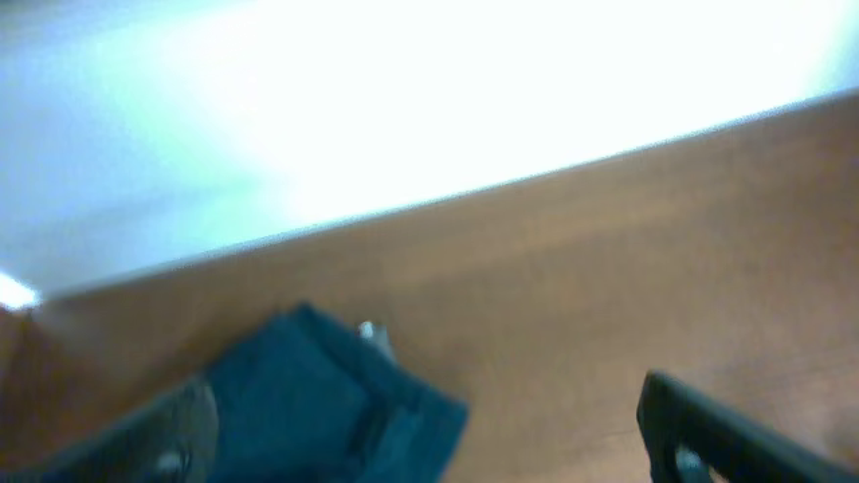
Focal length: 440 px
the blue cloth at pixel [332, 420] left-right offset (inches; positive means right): -3.9
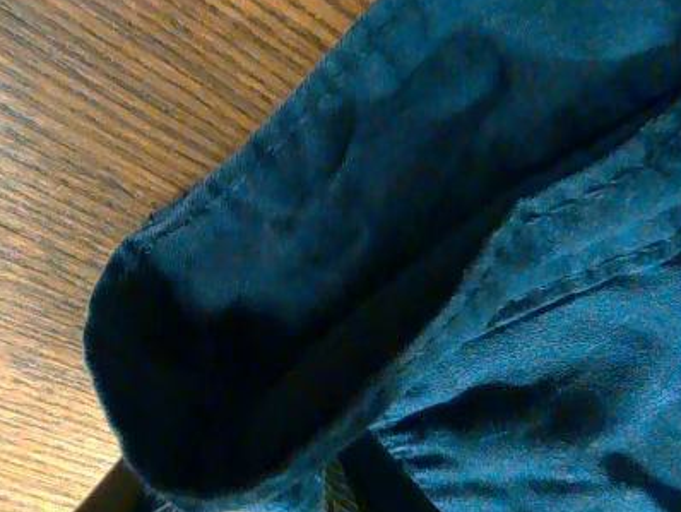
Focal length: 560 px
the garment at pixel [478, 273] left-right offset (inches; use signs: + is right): 1.3
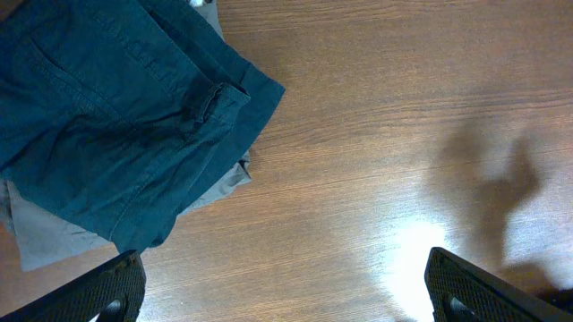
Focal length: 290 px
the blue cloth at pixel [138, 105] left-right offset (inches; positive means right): -6.2
